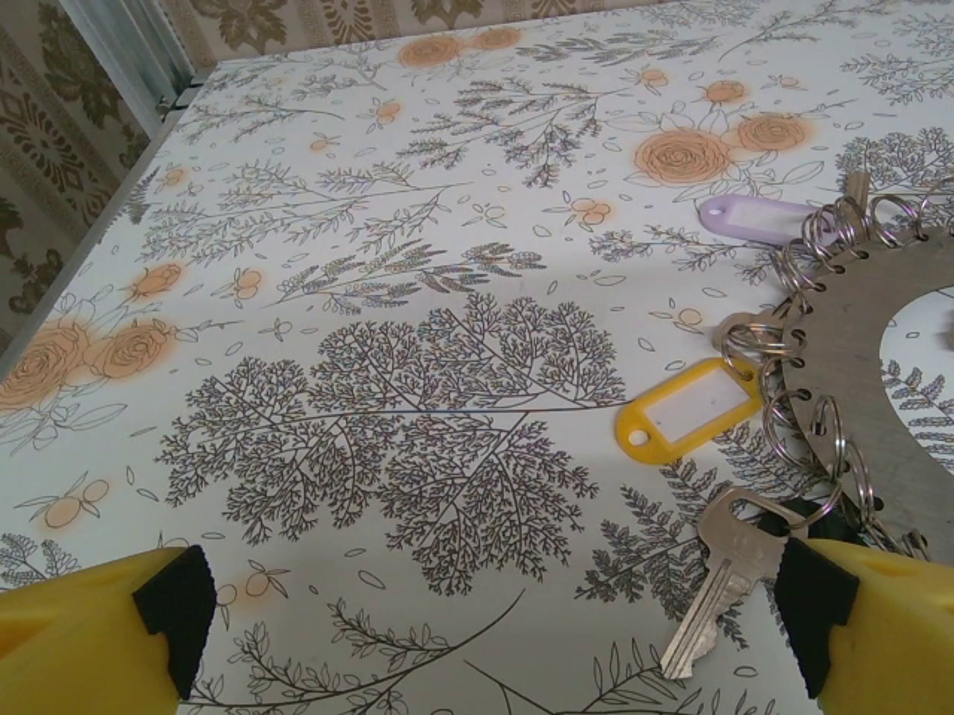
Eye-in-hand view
Question: In a per-half count of items, which half's total, left or right, does the yellow tag at [707, 398] not add to?
A) left
B) right
Answer: A)

Question: If the photo were read like a map with north at the top, which of the silver key at [743, 551] or the yellow tag at [707, 398] would be further north?
A) the silver key
B) the yellow tag
Answer: B)

